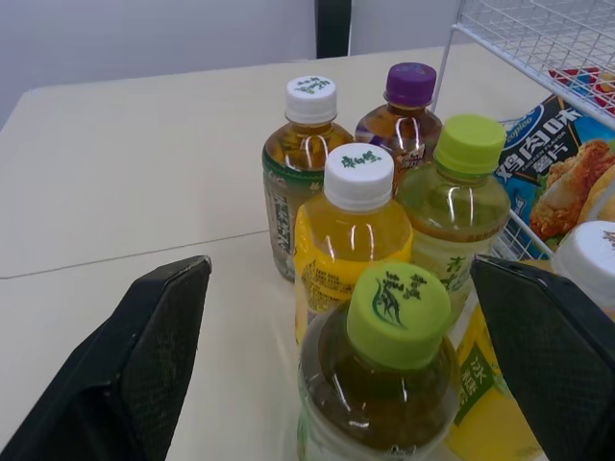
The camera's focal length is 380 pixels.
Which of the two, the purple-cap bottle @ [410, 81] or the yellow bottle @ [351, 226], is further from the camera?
The purple-cap bottle.
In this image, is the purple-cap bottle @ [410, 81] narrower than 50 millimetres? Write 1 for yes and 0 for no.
1
